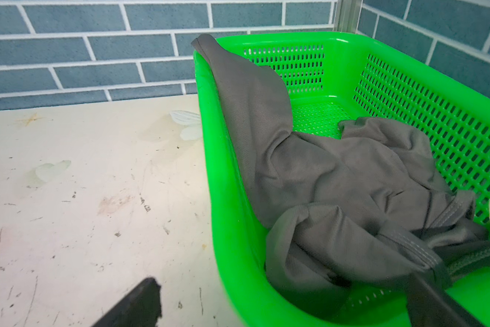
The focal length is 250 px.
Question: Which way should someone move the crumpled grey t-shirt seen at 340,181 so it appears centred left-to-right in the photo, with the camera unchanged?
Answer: Left

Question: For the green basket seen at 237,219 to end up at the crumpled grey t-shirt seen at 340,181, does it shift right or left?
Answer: Right

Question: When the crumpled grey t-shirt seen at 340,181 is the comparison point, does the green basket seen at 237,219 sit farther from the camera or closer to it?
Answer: Closer

